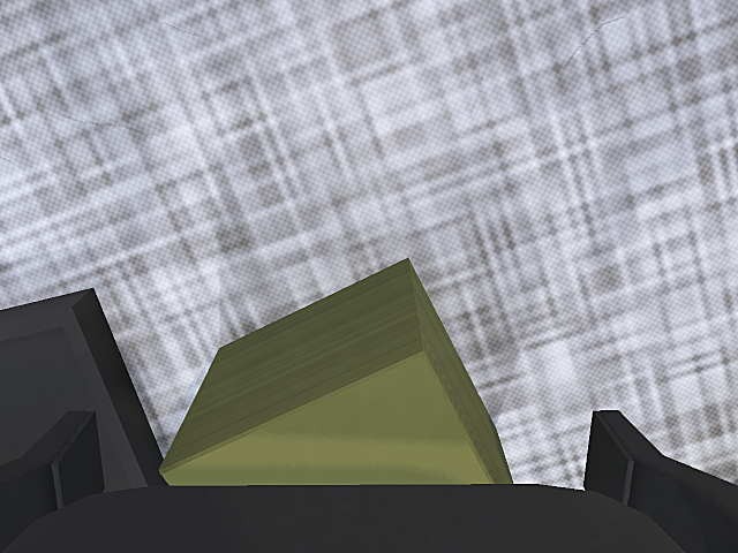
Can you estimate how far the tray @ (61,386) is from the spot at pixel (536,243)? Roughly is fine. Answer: 13cm
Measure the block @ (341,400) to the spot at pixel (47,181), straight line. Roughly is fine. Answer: 9cm
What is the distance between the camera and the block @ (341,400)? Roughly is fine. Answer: 12cm
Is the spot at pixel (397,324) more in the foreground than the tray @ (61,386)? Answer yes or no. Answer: yes
